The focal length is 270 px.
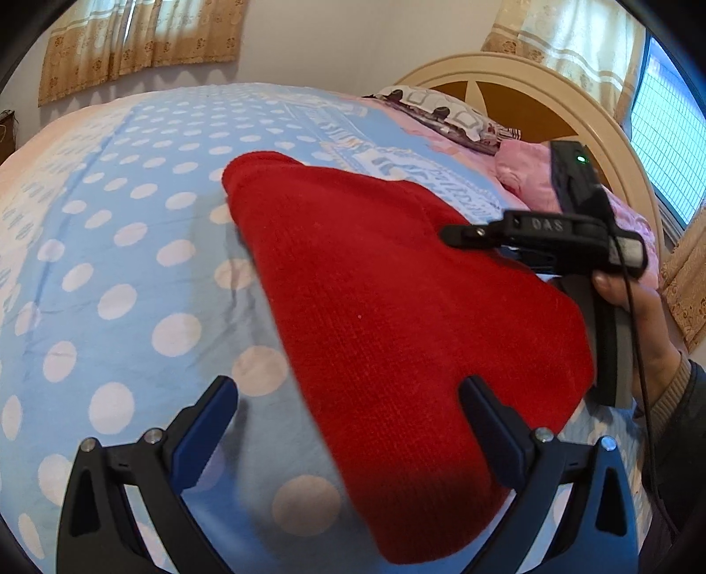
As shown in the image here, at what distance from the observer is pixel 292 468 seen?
106 millimetres

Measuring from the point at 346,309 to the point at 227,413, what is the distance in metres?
0.067

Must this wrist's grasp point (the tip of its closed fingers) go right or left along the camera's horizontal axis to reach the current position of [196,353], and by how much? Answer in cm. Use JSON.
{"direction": "left", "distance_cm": 8.1}

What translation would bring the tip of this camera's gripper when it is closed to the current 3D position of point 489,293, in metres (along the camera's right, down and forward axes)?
(0.097, -0.040, 0.034)

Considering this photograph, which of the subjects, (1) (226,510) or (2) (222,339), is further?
(2) (222,339)

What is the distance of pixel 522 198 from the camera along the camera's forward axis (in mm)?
514

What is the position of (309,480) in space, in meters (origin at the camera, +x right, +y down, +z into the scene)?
(-0.017, 0.082, 0.104)

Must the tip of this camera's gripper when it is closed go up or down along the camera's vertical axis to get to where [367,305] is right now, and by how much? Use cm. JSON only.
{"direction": "up", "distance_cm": 3.3}

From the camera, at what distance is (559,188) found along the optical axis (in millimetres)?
169

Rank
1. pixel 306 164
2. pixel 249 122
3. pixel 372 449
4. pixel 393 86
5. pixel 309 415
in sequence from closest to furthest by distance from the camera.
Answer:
1. pixel 372 449
2. pixel 309 415
3. pixel 306 164
4. pixel 249 122
5. pixel 393 86

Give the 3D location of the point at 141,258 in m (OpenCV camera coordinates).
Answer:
(-0.150, -0.032, 0.155)

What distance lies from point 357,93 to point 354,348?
2219mm

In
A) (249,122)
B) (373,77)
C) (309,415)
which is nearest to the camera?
(309,415)

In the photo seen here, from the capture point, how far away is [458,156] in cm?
57.5

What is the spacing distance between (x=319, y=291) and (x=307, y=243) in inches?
1.11

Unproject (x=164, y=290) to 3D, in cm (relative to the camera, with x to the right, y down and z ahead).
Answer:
(-11.7, -0.7, 14.6)

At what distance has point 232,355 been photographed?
135mm

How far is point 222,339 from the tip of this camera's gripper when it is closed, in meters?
0.071

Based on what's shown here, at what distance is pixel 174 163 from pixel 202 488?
0.325m

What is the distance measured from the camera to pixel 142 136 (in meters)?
0.285

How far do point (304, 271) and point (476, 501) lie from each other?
4.95 inches

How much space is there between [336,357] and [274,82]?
2111 mm

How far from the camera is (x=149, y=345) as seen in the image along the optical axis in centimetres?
12.1

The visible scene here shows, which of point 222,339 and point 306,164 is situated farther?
point 306,164

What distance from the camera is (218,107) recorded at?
0.438m

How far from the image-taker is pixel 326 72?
4.837ft

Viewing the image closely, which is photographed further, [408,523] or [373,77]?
[373,77]
